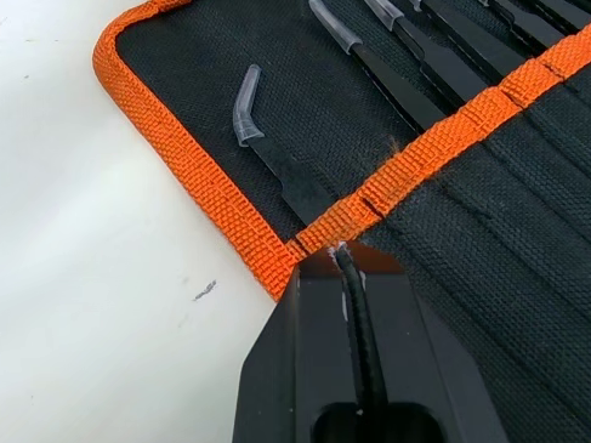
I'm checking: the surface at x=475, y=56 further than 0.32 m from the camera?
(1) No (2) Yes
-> (1)
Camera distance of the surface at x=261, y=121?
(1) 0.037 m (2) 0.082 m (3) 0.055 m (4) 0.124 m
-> (4)
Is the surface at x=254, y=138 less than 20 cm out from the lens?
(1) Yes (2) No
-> (1)
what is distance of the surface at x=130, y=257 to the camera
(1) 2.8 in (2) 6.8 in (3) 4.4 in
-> (3)
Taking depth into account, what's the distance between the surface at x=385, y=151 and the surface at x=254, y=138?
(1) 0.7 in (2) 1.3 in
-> (2)
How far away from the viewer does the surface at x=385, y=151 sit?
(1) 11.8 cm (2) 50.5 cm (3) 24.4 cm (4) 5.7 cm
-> (1)
